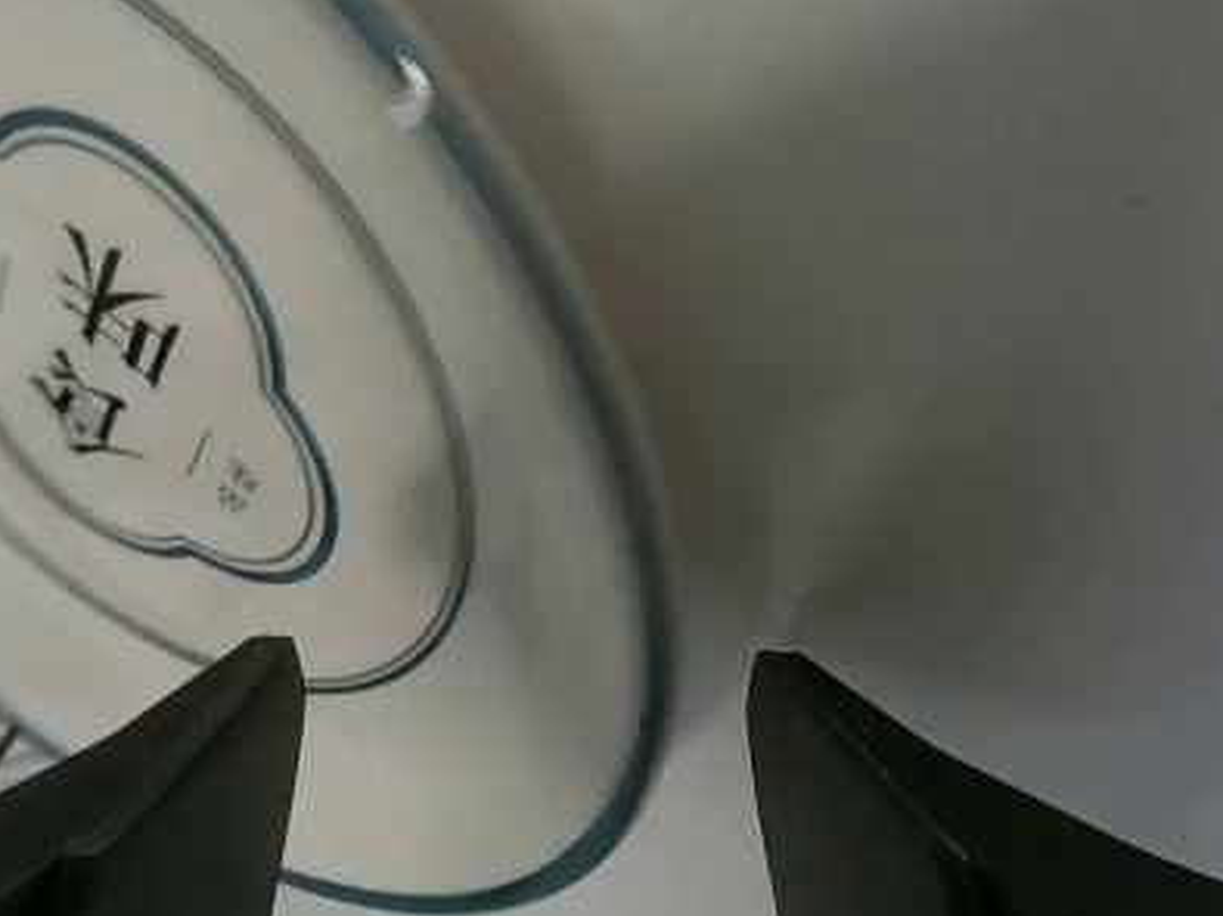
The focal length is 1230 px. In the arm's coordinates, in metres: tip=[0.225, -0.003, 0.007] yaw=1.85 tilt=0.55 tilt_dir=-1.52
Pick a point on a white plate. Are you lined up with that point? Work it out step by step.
White plate: pixel (51, 215)
Spot straight below the gripper: (586, 586)
Offset right in the image ≈ -0.084 m
Offset up in the image ≈ 0.032 m
Image right, in the arm's axes = (cos(yaw), sin(yaw)) = (cos(1.85), sin(1.85)) = (-0.276, 0.961)
Image up, in the arm's axes = (-sin(yaw), cos(yaw)) = (-0.961, -0.276)
Move = offset right × image right + offset up × image up = -0.084 × (-0.276, 0.961) + 0.032 × (-0.961, -0.276) = (-0.008, -0.090) m
New position = tip + move = (0.225, -0.003) + (-0.008, -0.090) = (0.217, -0.093) m
Length of the move = √((-0.008)² + (-0.090)²) = 0.090 m
Lined up (within 0.02 m)? 0.090 ≥ 0.02, so no
